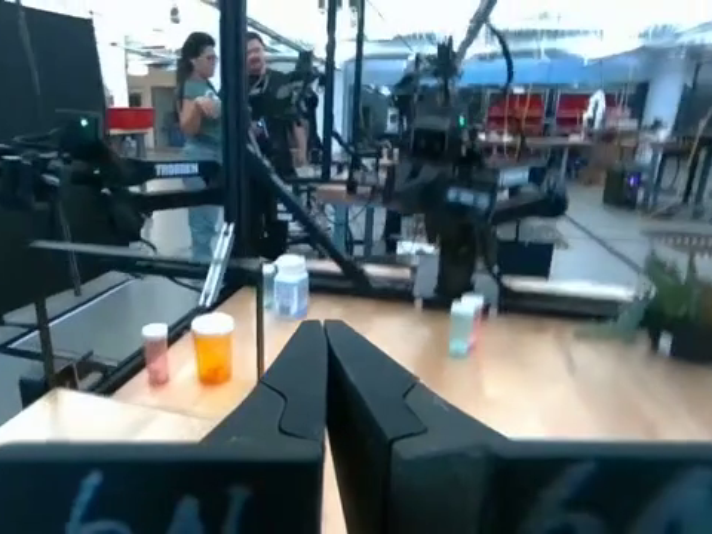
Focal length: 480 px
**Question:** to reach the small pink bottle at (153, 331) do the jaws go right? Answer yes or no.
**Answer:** No

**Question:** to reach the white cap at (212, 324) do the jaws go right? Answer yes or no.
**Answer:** No

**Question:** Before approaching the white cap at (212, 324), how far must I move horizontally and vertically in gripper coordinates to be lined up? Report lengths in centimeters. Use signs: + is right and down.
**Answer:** (-8.8, 18.4)

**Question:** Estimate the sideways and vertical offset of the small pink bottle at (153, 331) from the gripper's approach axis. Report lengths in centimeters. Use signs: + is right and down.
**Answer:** (-15.4, 19.4)

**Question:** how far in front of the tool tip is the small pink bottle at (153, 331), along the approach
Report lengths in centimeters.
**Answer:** 37.0

